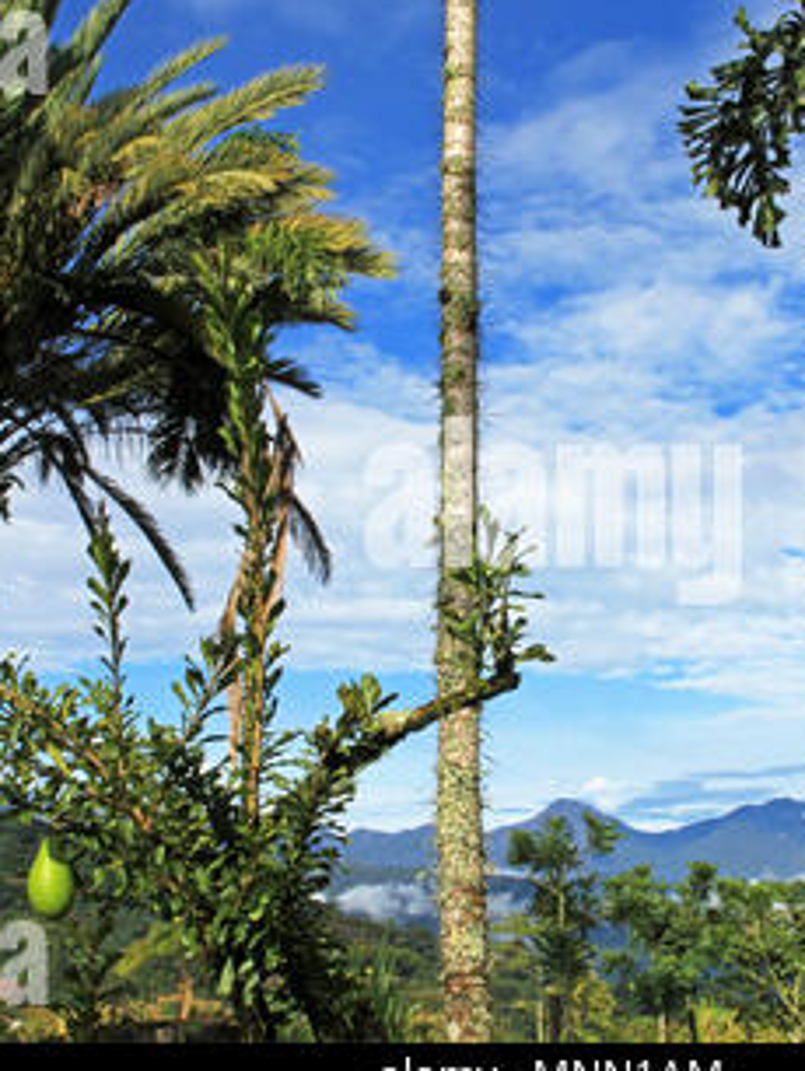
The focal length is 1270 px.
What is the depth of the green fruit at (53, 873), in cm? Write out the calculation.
Opposite edges: (46, 839), (46, 918)
True size ≈ 17.9 cm
Size in the image = 918 − 839 = 79 px
Depth = focal length × true size ÷ size in the image = 1270 × 17.9 ÷ 79 = 287.8 cm
